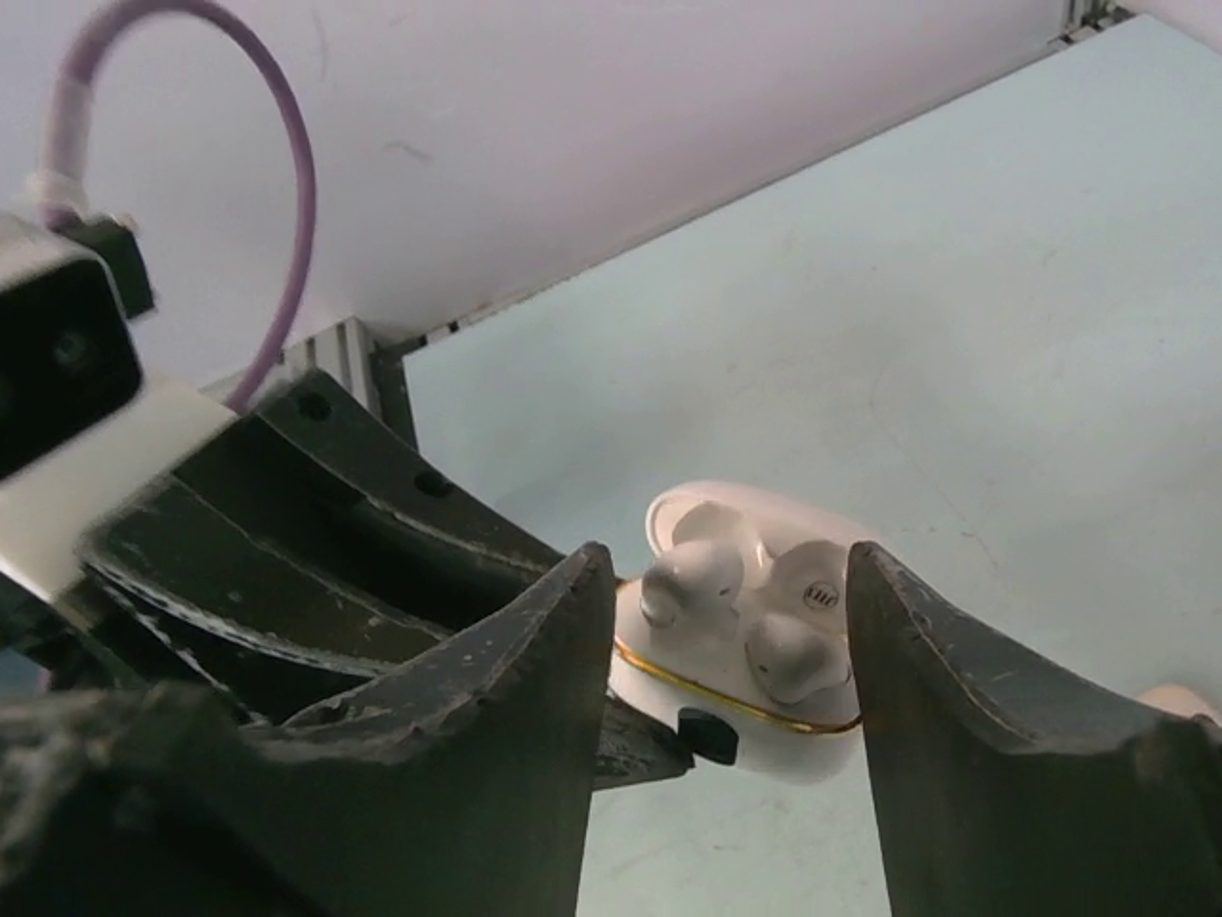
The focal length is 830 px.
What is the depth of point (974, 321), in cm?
56.0
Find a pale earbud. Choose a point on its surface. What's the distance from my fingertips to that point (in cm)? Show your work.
Where the fingertips would meet: at (726, 558), depth: about 14.9 cm
Pale earbud: at (793, 654), depth: about 14.5 cm
Forward = object depth - fingertip depth = 14.5 - 14.9 = -0.4 cm
Right of the fingertips: about 1.2 cm
Down from the fingertips: about 1.6 cm
Total distance = sqrt(forward^2 + right^2 + down^2) = sqrt((-0.4)^2 + 1.2^2 + 1.6^2) = 2.0 cm
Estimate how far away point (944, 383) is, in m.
0.536
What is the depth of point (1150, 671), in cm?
40.4
